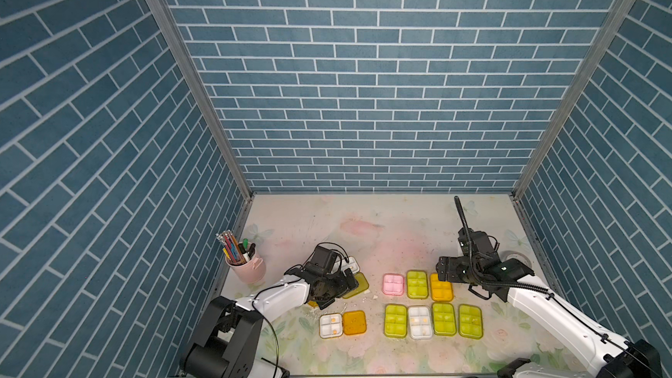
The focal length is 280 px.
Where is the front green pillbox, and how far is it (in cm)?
(395, 315), 88.2 cm
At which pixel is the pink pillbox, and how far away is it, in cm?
(392, 284), 94.9 cm
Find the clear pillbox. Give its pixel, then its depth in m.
(419, 317), 0.880 m
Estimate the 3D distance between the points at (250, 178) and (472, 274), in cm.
99.7
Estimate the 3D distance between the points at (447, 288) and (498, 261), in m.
0.336
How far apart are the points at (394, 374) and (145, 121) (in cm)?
92.5
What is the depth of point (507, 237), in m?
1.100
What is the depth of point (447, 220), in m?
1.151
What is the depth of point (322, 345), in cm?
83.8
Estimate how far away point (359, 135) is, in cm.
105.0
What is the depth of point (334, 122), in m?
1.007
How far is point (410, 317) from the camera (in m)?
0.878
